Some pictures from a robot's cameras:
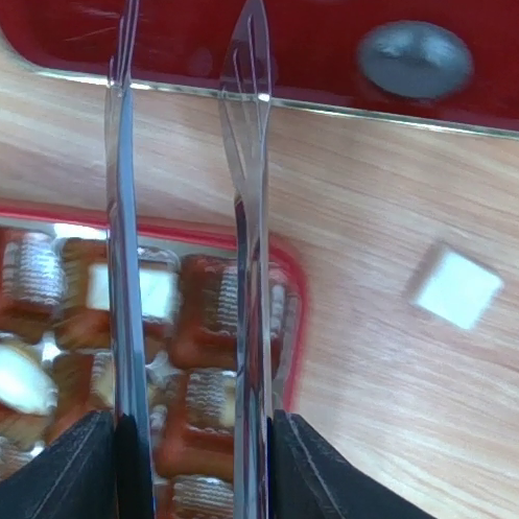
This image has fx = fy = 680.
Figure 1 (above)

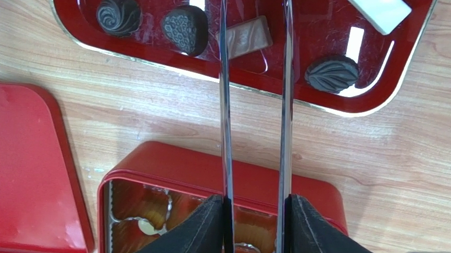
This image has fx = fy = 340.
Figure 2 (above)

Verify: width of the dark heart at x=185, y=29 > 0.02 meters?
yes
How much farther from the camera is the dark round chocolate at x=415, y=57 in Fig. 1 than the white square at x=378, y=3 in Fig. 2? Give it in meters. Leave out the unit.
0.032
